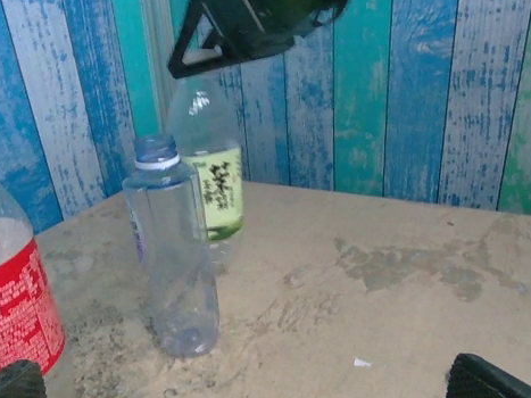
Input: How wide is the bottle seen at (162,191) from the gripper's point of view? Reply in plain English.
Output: 0.051 meters wide.
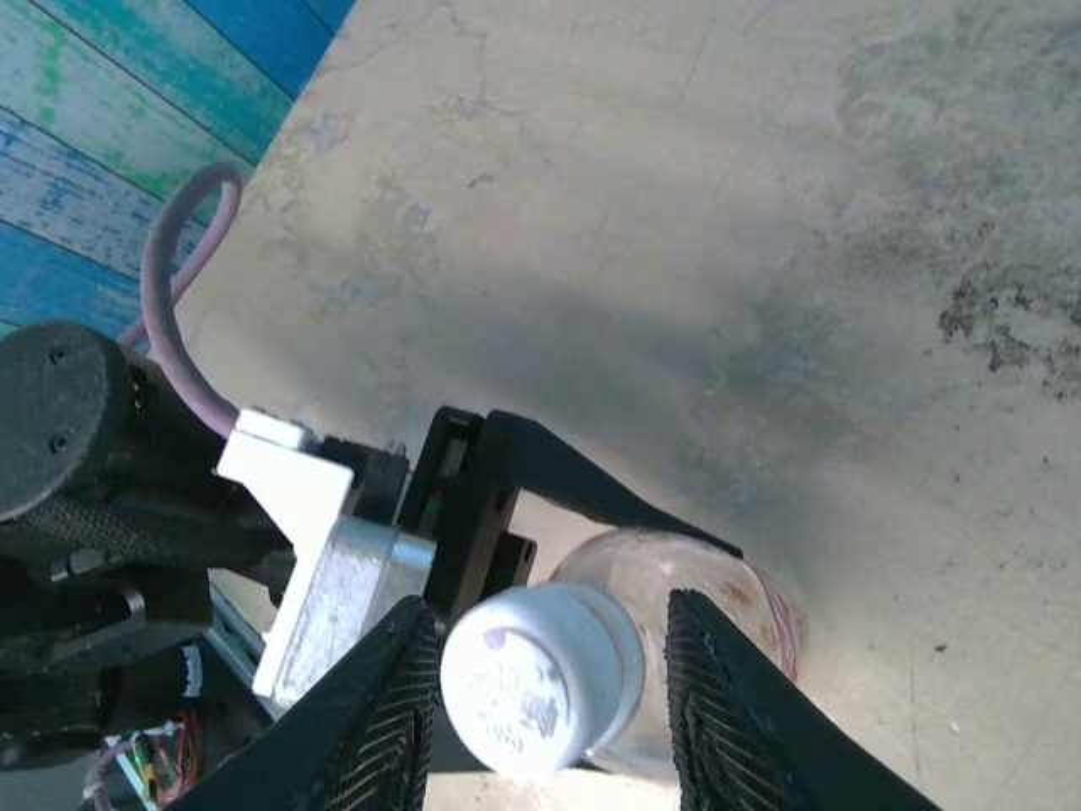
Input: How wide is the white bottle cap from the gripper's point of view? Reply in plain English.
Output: 0.038 meters wide.
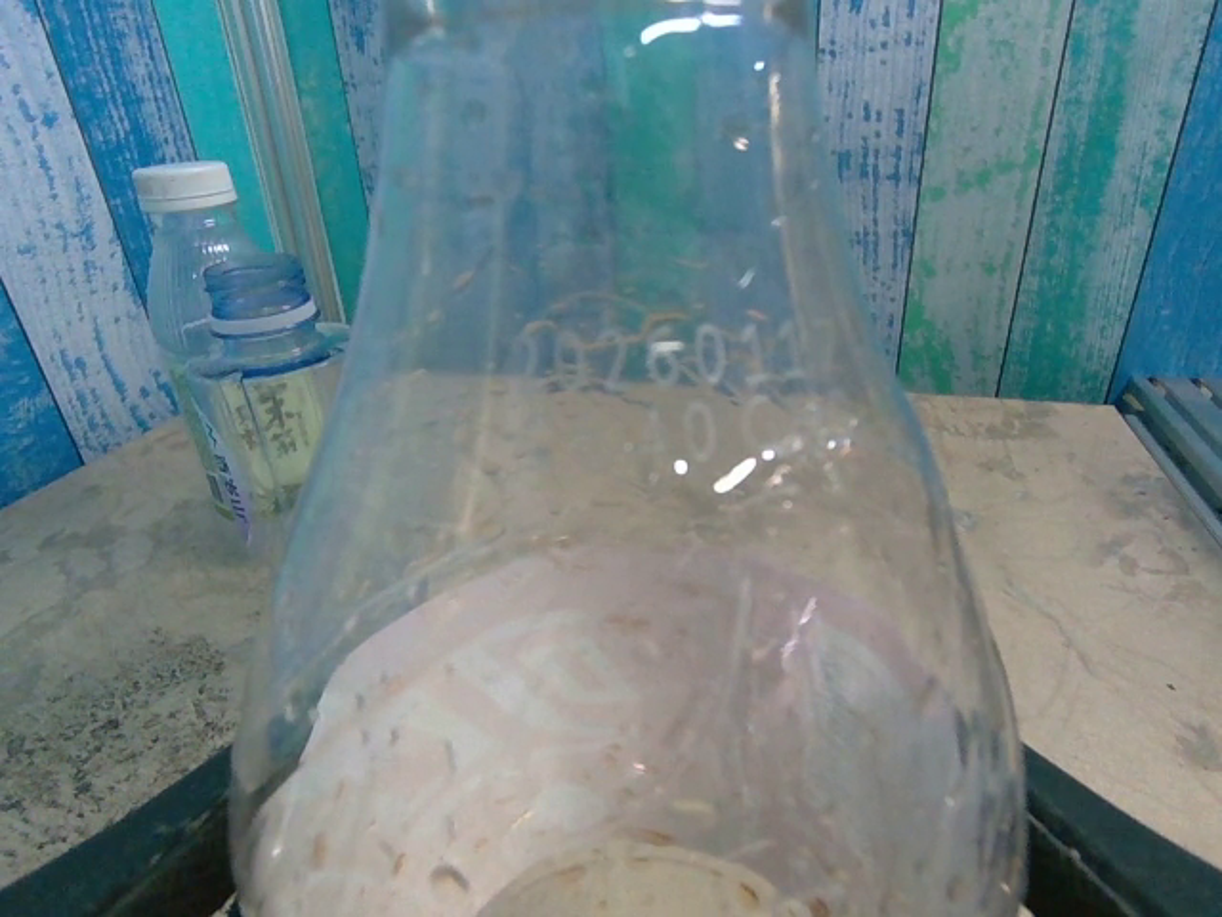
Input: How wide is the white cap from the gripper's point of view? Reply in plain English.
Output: 0.020 meters wide.
